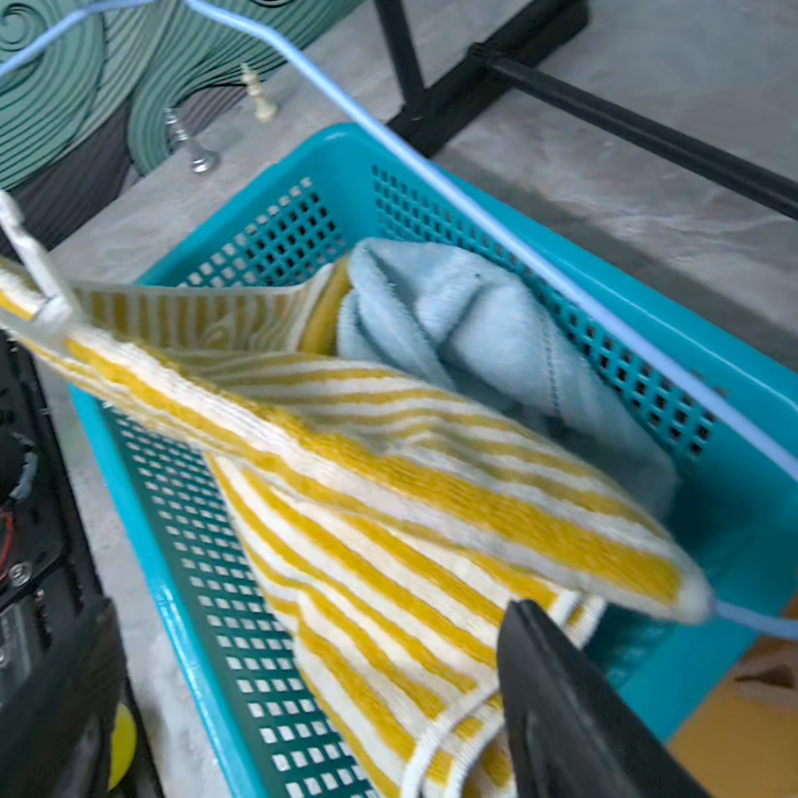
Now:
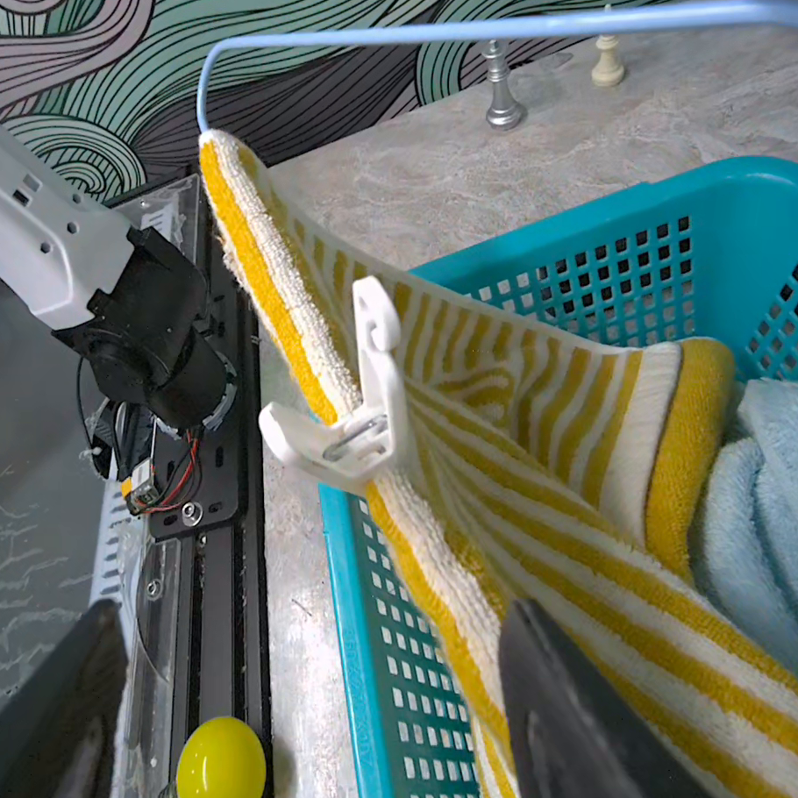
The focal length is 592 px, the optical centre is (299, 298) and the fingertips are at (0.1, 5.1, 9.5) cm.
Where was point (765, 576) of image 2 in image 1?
[368, 350]
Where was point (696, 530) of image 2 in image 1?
[333, 347]
